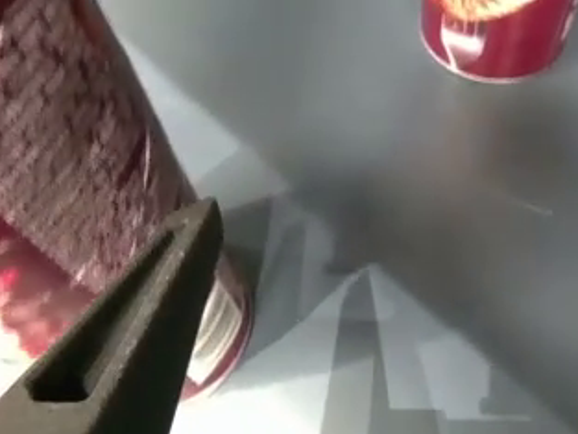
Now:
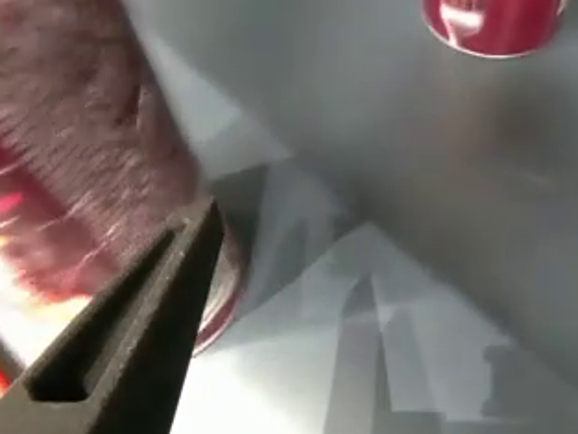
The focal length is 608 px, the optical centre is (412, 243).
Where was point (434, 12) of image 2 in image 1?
[435, 36]
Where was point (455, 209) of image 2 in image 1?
[458, 241]
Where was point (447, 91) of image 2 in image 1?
[450, 117]
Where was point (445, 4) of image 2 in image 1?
[446, 29]
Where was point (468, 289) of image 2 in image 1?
[472, 325]
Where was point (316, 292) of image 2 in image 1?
[316, 330]
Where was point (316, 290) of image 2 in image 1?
[316, 328]
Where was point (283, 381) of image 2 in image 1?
[283, 424]
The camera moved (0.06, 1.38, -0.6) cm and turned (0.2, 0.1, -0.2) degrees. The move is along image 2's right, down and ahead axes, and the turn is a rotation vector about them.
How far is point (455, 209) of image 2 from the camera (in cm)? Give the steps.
In image 1: (458, 241)
Lens distortion: small
Corrected for the turn = (458, 241) rotated by (-0.2, -0.1, 0.2) degrees = (457, 243)
Shift in y = 243 - 209 = 34 px
Pixels from centre = 243 - 243 = 0 px
Depth = (focal length × move down - pixels from centre × move ahead) / shift = (608 × 1.38 - 0 × (-0.6)) / 34 = (839.04 - 0) / 34 = 839.04 / 34 = 24.7 cm
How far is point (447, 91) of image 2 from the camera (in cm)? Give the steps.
In image 1: (450, 117)
Lens distortion: small
Corrected for the turn = (450, 117) rotated by (-0.2, -0.1, 0.2) degrees = (449, 119)
Shift in y = 119 - 91 = 28 px
Pixels from centre = 119 - 243 = -124 px
Depth = (focal length × move down - pixels from centre × move ahead) / shift = (608 × 1.38 - (-124) × (-0.6)) / 28 = (839.04 - 74.4) / 28 = 764.64 / 28 = 27.3 cm
